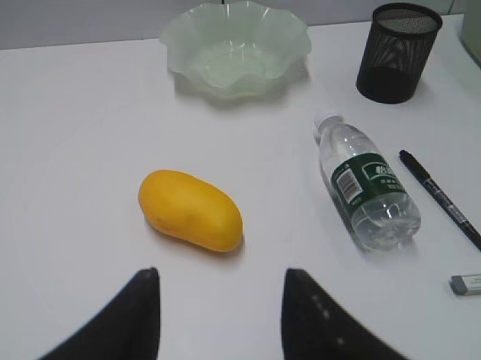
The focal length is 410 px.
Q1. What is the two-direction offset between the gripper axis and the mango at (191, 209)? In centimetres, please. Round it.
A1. left: 2 centimetres, down: 8 centimetres

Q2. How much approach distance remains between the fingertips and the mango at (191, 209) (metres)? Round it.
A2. about 0.26 metres

